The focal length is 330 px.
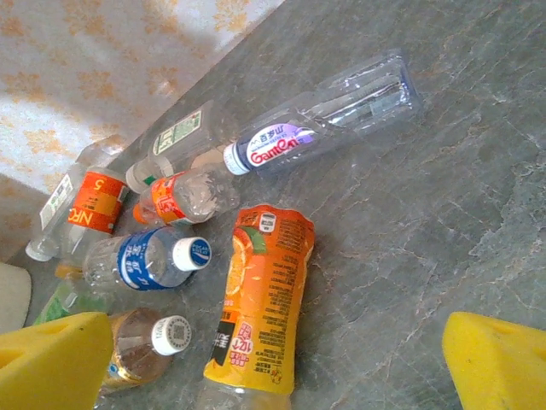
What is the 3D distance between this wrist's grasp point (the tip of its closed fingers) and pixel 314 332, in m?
0.172

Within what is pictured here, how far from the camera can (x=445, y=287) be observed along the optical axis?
21.2 centimetres

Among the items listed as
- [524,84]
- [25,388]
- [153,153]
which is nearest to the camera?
[25,388]

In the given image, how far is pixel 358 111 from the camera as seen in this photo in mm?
264

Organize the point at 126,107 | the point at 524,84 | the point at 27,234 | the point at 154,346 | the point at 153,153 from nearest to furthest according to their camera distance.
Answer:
the point at 524,84, the point at 154,346, the point at 153,153, the point at 126,107, the point at 27,234

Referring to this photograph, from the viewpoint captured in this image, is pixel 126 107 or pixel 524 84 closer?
pixel 524 84

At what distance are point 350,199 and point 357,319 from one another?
0.314ft

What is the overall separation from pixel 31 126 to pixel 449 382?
2.036 feet

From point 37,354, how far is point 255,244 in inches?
6.90

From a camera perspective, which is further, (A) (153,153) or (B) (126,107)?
(B) (126,107)

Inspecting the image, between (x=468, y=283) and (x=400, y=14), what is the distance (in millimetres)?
267

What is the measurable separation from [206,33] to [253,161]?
27.7cm

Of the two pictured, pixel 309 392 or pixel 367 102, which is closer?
pixel 309 392

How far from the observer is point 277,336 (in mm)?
220

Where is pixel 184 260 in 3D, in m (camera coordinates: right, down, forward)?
(-0.083, 0.053, 0.301)

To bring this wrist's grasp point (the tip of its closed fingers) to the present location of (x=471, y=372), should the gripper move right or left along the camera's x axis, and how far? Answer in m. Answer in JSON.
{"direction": "right", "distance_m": 0.048}

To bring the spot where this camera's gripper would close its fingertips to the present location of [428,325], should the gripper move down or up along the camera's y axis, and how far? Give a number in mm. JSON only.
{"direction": "down", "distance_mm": 43}

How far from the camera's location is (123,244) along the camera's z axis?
336 mm

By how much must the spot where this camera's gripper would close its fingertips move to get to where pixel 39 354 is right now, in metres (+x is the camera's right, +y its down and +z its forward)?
(-0.048, -0.004, -0.026)

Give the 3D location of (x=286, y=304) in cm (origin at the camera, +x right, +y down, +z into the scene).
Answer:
(0.7, 7.0, 22.9)

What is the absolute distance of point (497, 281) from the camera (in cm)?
19.8

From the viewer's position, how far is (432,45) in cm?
29.1

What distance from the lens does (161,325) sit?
11.07 inches

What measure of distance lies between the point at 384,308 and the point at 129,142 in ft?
1.676

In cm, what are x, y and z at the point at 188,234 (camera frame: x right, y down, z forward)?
(-9.9, 3.6, 37.2)

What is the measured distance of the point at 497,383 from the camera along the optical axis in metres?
0.073

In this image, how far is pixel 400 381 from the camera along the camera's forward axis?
20.6 centimetres
